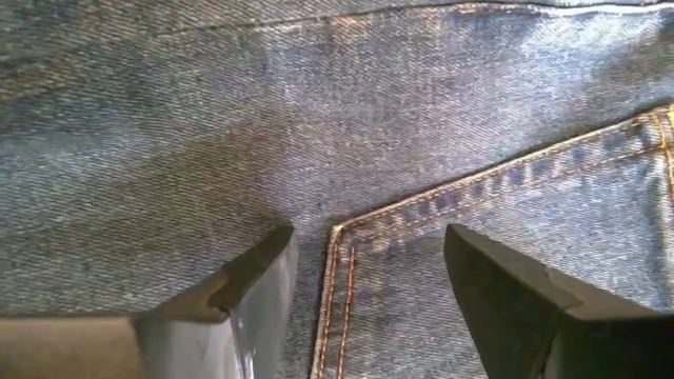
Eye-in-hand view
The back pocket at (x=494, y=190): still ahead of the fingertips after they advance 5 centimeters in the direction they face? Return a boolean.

False

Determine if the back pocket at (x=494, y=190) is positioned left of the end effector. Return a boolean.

False

